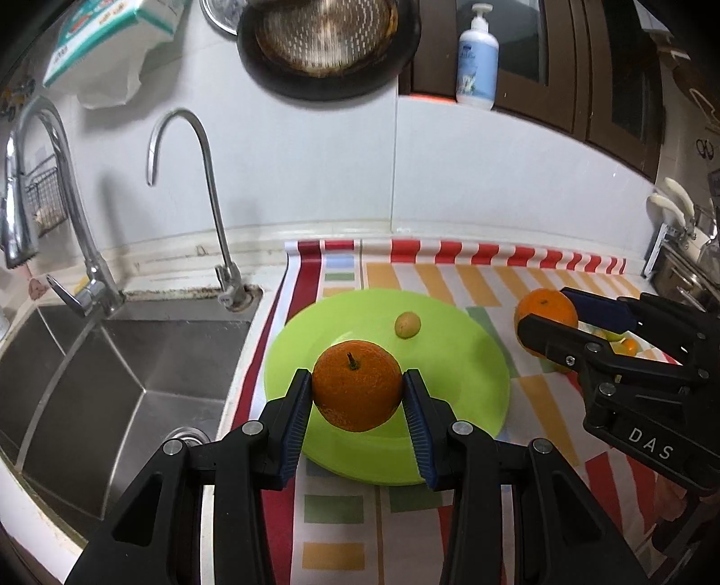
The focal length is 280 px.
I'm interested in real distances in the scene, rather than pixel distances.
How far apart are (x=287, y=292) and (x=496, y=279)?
0.31 meters

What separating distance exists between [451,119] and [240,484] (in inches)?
16.54

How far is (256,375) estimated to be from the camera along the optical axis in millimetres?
248

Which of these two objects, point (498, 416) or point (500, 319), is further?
point (500, 319)

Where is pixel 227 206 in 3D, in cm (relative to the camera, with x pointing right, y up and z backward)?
(-19.7, 15.2, -37.1)

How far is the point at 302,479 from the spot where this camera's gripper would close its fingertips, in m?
0.11

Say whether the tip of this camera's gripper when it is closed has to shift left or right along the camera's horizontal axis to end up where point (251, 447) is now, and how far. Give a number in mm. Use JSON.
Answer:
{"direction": "left", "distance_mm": 30}

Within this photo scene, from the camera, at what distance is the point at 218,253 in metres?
0.40

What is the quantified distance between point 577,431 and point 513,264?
31.1 centimetres

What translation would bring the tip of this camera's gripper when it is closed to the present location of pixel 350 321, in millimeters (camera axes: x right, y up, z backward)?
(-7, 18, -164)

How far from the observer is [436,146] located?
1.077 feet

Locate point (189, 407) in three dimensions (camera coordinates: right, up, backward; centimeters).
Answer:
(-32.0, -19.3, -43.2)

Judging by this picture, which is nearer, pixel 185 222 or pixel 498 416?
pixel 498 416

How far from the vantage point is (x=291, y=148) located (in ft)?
1.07

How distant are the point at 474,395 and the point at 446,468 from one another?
17.6 centimetres

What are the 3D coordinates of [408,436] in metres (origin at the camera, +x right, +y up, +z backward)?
(0.040, -0.102, -0.196)

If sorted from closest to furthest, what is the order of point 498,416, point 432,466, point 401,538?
point 432,466 → point 401,538 → point 498,416

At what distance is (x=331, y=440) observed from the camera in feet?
0.60

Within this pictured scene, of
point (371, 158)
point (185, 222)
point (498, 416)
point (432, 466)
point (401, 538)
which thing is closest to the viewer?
point (432, 466)

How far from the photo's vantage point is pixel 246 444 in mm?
67

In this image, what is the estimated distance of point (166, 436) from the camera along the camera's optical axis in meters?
0.38

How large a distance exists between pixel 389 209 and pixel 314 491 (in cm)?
36.4

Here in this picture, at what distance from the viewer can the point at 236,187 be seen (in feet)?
1.16

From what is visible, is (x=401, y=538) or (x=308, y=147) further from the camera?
(x=308, y=147)

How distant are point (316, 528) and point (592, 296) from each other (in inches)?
9.11

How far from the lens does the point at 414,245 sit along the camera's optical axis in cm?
39.4

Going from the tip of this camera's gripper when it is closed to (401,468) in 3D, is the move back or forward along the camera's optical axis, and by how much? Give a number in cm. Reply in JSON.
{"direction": "forward", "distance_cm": 3.5}
